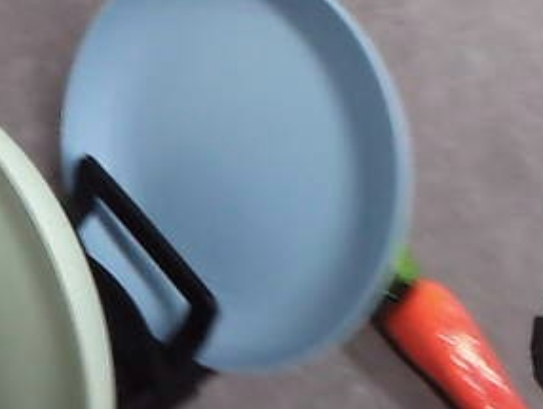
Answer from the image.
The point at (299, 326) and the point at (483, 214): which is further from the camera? point at (483, 214)
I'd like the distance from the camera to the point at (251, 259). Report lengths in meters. 0.428
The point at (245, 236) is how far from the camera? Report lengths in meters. 0.430
